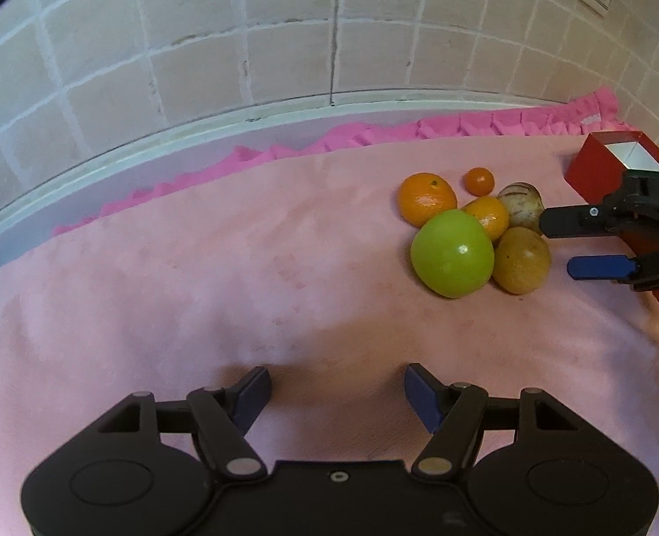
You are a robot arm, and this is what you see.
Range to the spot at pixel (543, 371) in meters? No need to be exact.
Roughly 0.16 m.

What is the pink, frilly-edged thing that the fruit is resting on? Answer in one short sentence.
It is a pink cloth with a ruffled edge.

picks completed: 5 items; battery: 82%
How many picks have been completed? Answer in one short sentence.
5 items have been picked.

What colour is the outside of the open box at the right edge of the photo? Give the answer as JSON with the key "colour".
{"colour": "red"}

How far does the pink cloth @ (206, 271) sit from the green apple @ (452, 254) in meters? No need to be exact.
Roughly 0.14 m.

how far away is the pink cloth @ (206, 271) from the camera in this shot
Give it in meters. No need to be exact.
Roughly 0.19 m.

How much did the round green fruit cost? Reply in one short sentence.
The photo can't tell me what the green fruit cost.

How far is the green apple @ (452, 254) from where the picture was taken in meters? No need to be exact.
Roughly 0.16 m.

